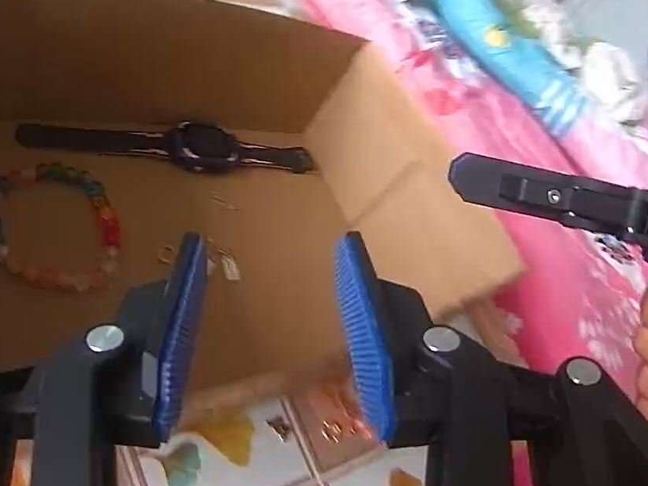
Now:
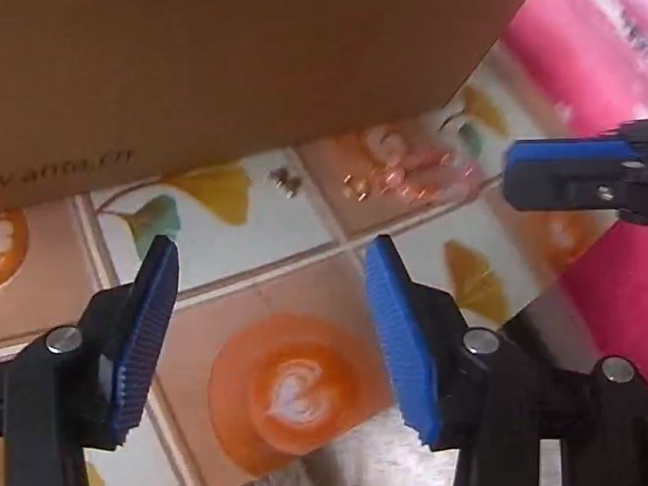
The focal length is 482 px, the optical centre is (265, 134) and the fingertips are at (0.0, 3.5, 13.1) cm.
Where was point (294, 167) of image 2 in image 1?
[287, 416]
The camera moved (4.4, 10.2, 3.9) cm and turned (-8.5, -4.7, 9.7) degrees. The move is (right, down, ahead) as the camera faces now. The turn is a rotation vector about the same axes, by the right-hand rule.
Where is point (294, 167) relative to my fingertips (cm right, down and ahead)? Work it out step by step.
Same point in image 1: (287, 416)
Lens distortion: too large to triangulate
Depth ≈ 22.3 cm
Right of the camera = (x − centre x) × depth / focal length = (294 − 265) × 22.3 / 482 = 1.3 cm
Down from the camera = (y − centre y) × depth / focal length = (167 − 134) × 22.3 / 482 = 1.5 cm
Offset = (right, down, depth) − fingertips = (1.3, 1.5, 22.3) − (0.0, 3.5, 13.1) = (1.3, -2.0, 9.2) cm
Would closing now pinch that exact spot? no
